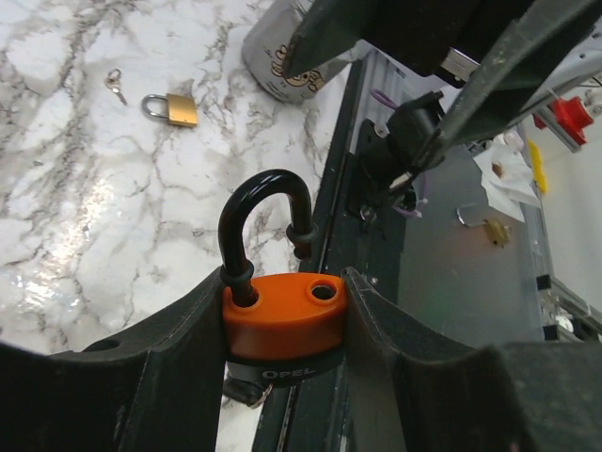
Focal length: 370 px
Query: Say the depth of the spot at (176, 353).
Result: 7.9 centimeters
Query: what is distance between the spot at (275, 229) and the spot at (506, 77)
Result: 32.6 centimeters
Query: Is it the spot at (524, 186) or the spot at (275, 229) that's farther from the camera?
Result: the spot at (524, 186)
Query: Tell me the distance between the spot at (85, 96) and the spot at (524, 186).
Result: 84.2 centimeters
Query: What distance is the spot at (288, 308) from the camera at?
Result: 12.0 centimeters
Query: Pick the nearer of the spot at (85, 96) and the spot at (506, 77).
Result: the spot at (506, 77)
